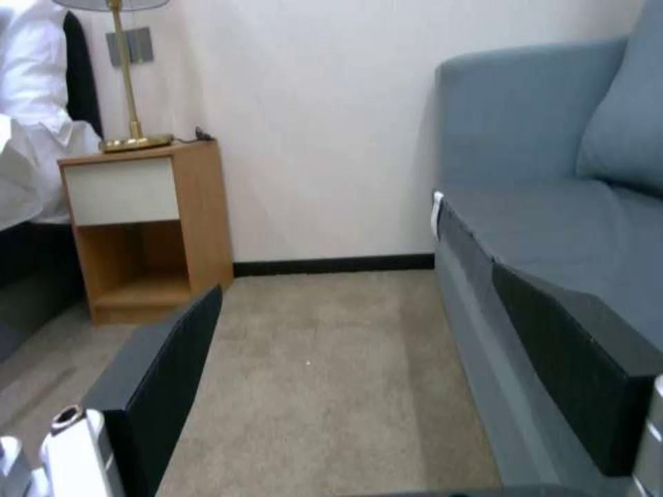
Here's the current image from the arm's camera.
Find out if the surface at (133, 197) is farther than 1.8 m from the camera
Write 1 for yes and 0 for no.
0
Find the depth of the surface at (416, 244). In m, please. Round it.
1.33 m
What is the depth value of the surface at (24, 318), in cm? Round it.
111 cm
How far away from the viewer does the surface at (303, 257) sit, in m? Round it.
1.39 m
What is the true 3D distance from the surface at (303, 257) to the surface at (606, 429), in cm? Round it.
132 cm
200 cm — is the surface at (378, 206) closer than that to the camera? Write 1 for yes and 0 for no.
1
